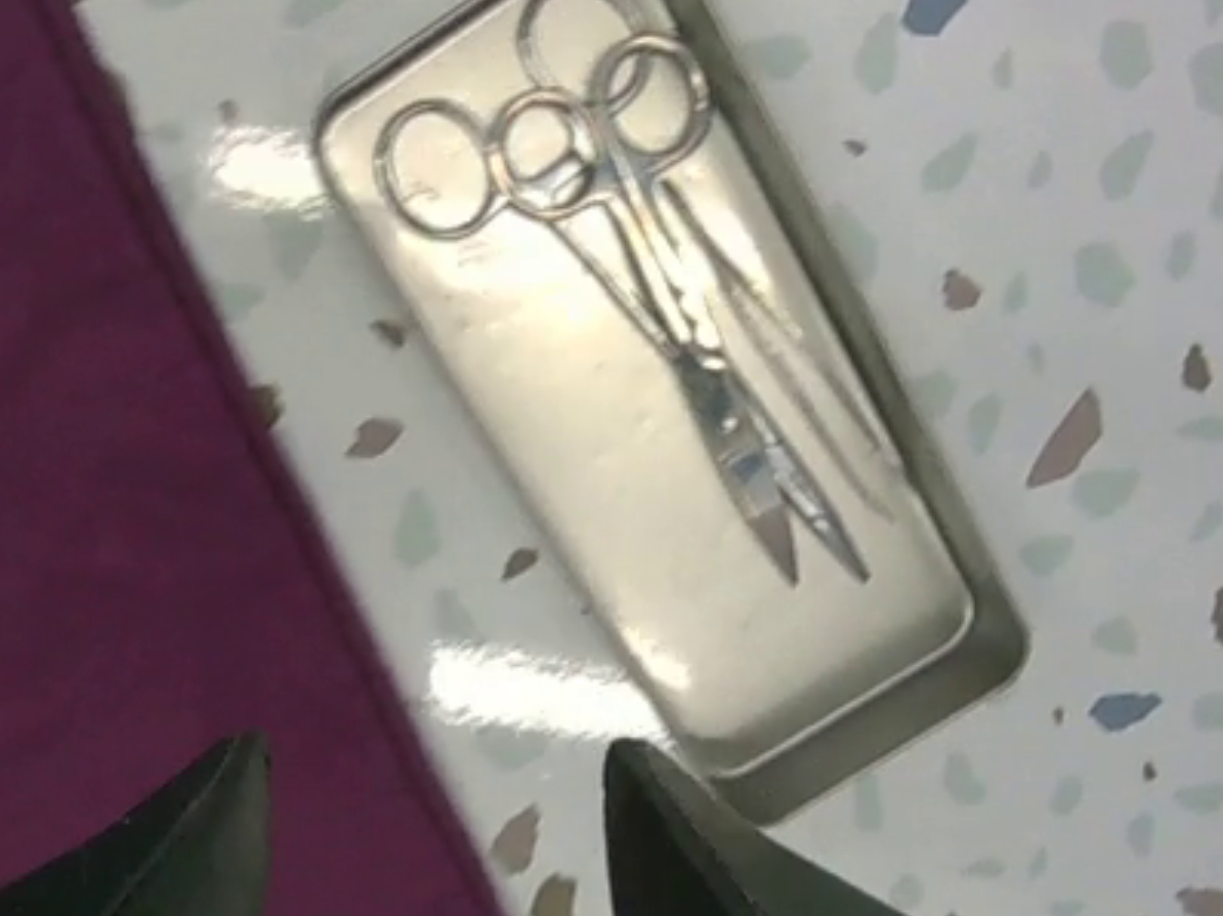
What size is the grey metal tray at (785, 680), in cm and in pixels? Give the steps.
Actual size ~ 20.7 cm
Edges: (467, 3), (912, 736)
Size in the image = sqrt((912 - 467)**2 + (736 - 3)**2) = 858 px
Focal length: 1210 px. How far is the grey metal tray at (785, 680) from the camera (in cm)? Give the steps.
Depth = focal length * actual size / size in the image = 1210 * 20.7 / 858 = 29.2 cm
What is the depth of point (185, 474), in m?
0.290
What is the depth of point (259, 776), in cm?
13.8
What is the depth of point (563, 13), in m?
0.268
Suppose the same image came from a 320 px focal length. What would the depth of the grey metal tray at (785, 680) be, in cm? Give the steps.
Depth = focal length * actual size / size in the image = 320 * 20.7 / 858 = 7.7 cm
